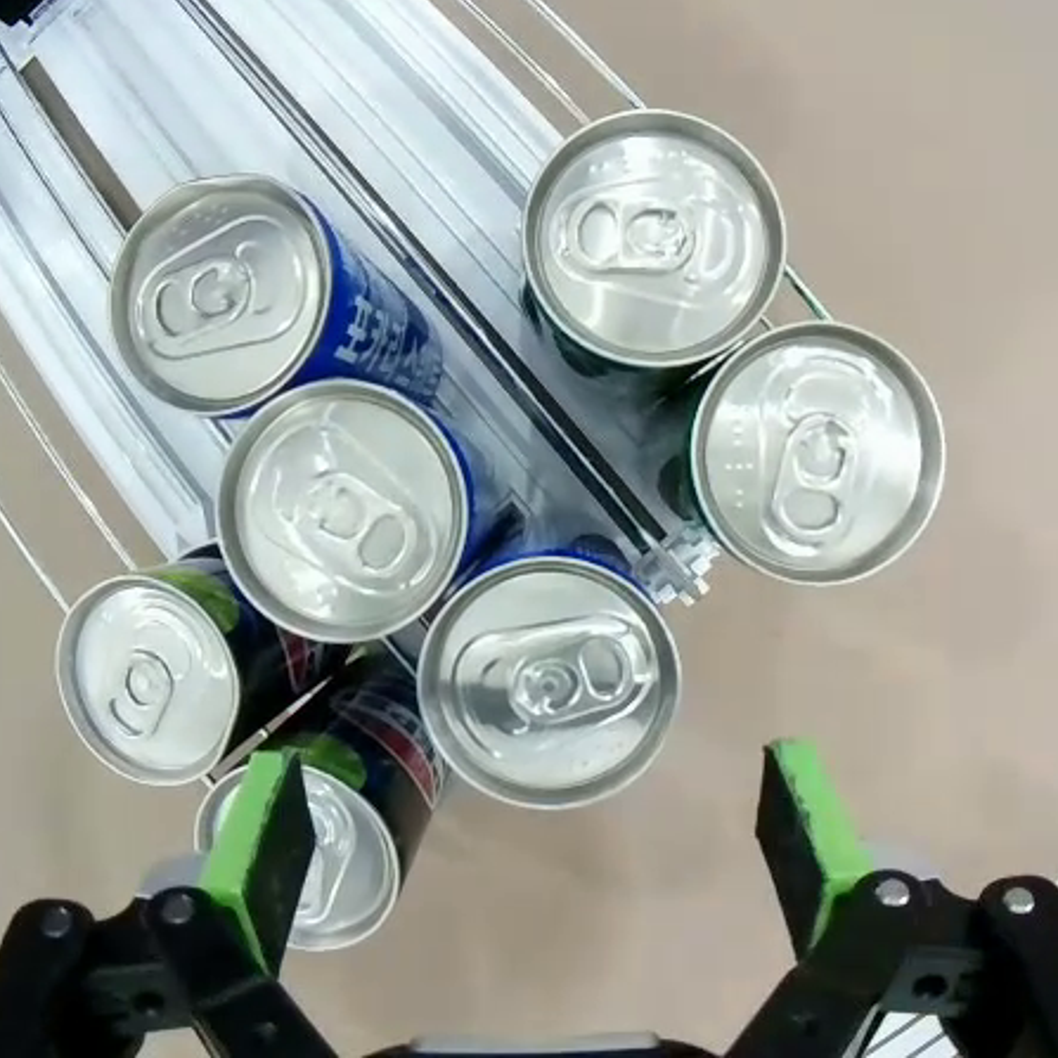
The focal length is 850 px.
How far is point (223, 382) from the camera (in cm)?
16.8
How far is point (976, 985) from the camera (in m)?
0.085
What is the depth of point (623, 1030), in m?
0.316
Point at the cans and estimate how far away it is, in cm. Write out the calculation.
Location: (346, 512)
Edge pixels: (253, 424), (432, 603)
Span in the image = √((432 - 253)² + (603 - 424)²) = 253 px
True span ≈ 5.1 cm
Distance = focal length × true span / span in the image = 850 × 5.1 / 253 = 17.1 cm
